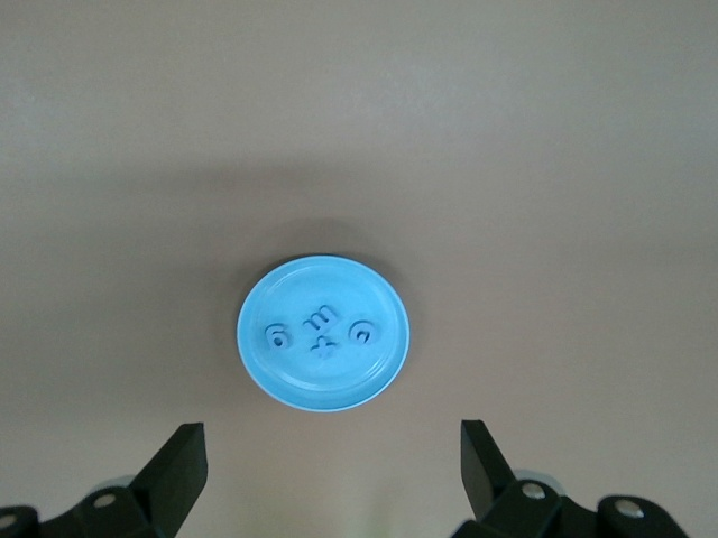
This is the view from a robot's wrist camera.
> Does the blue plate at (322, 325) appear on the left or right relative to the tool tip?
left
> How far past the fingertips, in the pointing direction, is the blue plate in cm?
34.3 cm
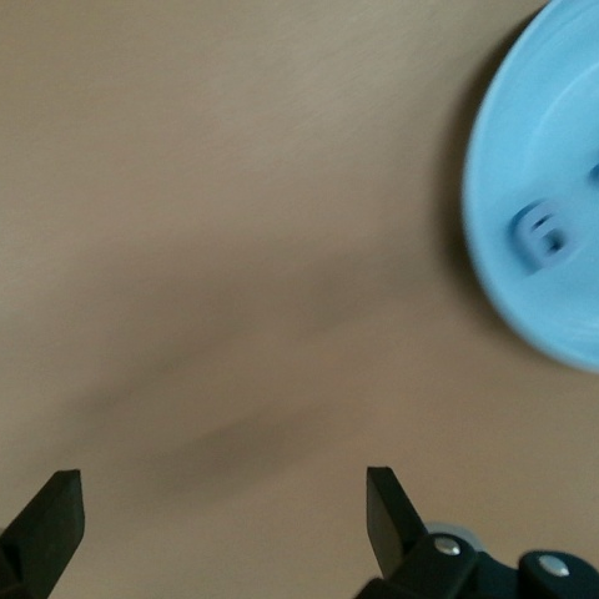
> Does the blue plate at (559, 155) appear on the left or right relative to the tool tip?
right
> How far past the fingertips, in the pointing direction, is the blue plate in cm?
8.6 cm
